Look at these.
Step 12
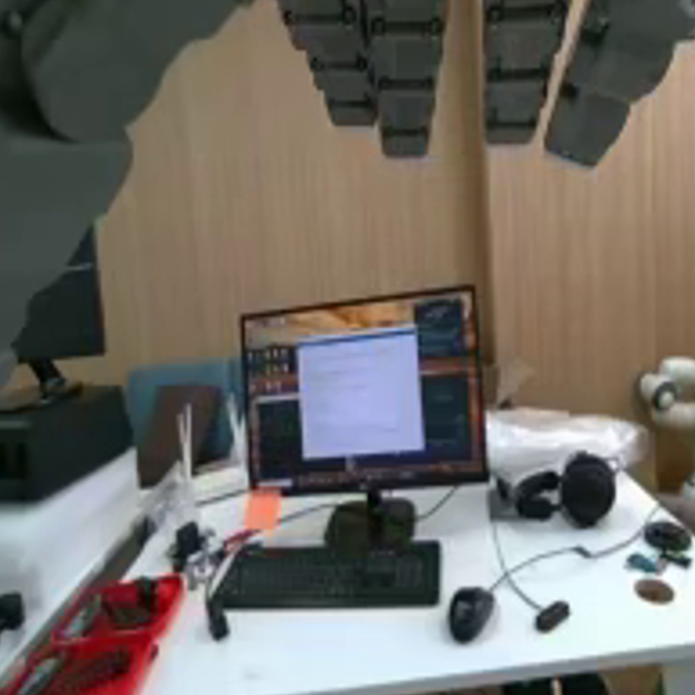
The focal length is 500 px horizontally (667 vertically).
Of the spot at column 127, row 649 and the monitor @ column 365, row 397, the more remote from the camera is the monitor @ column 365, row 397.
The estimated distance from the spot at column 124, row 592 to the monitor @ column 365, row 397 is 55.7 cm.
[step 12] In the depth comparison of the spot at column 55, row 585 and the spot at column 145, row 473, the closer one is the spot at column 55, row 585.
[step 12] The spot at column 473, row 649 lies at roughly 76.4 cm from the camera.
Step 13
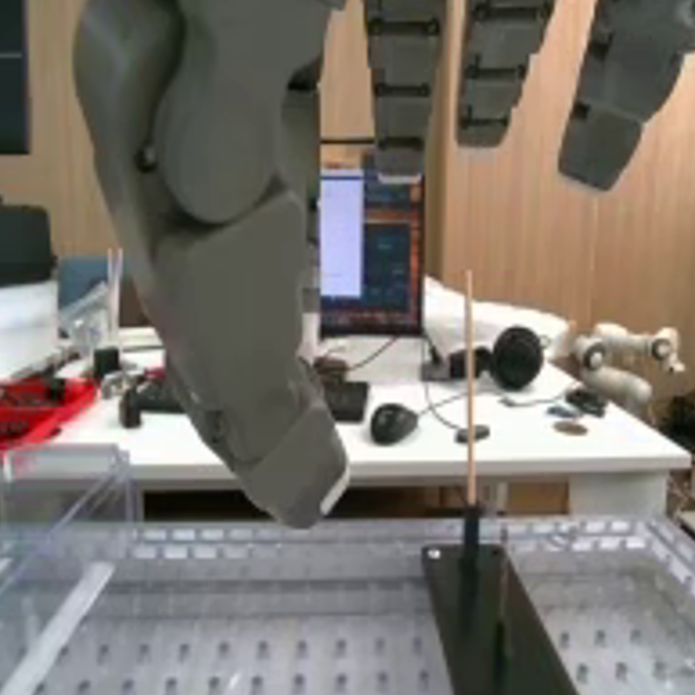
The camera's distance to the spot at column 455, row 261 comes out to 244.4 cm.
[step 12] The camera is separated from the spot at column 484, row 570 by 92.7 cm.
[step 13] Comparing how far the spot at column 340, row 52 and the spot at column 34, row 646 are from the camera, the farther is the spot at column 340, row 52.
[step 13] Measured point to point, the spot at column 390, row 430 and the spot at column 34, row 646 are 54.9 cm apart.
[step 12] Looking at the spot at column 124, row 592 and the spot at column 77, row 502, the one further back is the spot at column 77, row 502.
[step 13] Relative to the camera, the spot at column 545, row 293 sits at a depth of 250.5 cm.
